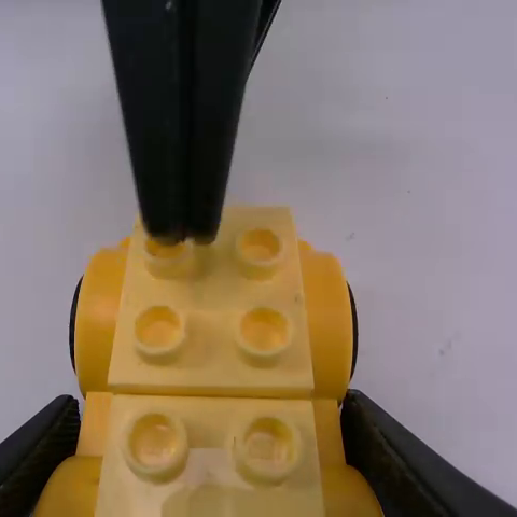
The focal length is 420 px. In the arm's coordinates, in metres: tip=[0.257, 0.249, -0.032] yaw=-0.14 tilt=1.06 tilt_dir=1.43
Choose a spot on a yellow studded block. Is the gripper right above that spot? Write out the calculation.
Yellow studded block: pixel (211, 318)
Spot straight below the gripper: (208, 418)
Error right in the picture ≈ 0.001 m
Error up in the picture ≈ 0.008 m
Picture right, in the arm's axes = (cos(yaw), sin(yaw)) = (cos(-0.14), sin(-0.14)) = (0.990, -0.140)
Picture up, in the arm's axes = (-sin(yaw), cos(yaw)) = (0.140, 0.990)
Move = error right · picture right + error up · picture up = 0.001 · (0.990, -0.140) + 0.008 · (0.140, 0.990) = (0.002, 0.008) m
Goal = tip + move = (0.257, 0.249) + (0.002, 0.008) = (0.259, 0.257) m
Length of the move = √(0.002² + 0.008²) = 0.008 m
Lined up (within 0.02 m)? 0.008 < 0.02, so yes
